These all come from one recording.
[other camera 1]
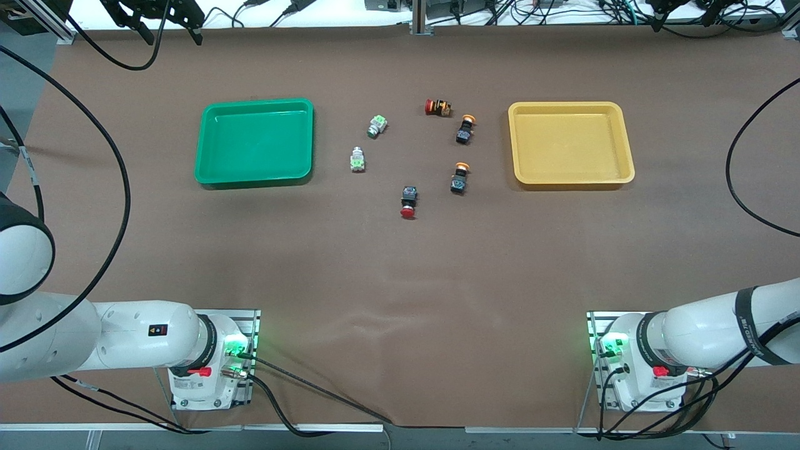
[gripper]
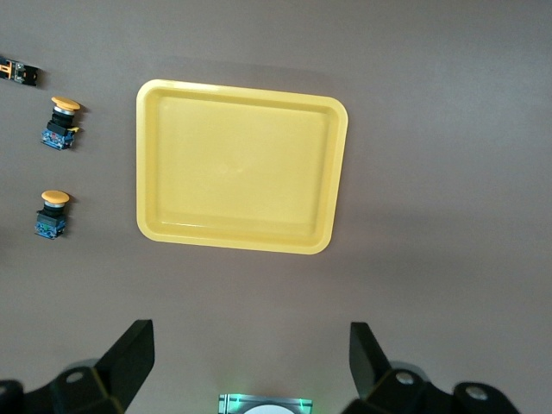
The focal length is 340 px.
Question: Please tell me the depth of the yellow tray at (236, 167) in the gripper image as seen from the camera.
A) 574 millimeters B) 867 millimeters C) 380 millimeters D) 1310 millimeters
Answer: A

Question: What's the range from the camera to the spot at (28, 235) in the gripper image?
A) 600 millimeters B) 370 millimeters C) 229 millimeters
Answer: A

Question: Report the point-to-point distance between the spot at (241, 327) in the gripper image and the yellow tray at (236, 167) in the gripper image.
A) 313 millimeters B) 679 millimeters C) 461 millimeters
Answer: A

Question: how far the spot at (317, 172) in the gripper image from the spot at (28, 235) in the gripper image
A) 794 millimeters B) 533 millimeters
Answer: B

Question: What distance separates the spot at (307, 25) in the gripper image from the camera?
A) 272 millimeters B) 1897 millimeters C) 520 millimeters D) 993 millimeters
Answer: C

